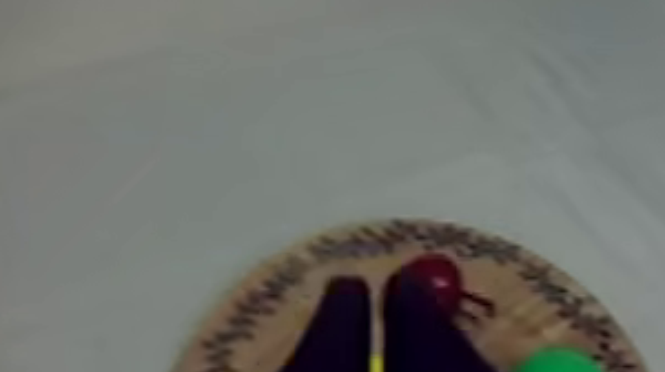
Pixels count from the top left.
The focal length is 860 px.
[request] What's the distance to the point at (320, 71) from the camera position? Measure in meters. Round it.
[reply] Roughly 0.75 m.
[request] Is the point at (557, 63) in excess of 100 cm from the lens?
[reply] no
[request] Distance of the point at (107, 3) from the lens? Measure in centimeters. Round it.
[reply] I'd say 68 cm.
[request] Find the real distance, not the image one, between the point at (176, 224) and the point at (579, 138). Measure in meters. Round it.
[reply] That's roughly 0.36 m.
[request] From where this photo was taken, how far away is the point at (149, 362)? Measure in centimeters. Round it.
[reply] Estimated at 56 cm.
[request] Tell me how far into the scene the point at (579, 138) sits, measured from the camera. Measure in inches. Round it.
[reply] The point at (579, 138) sits about 29 in away.
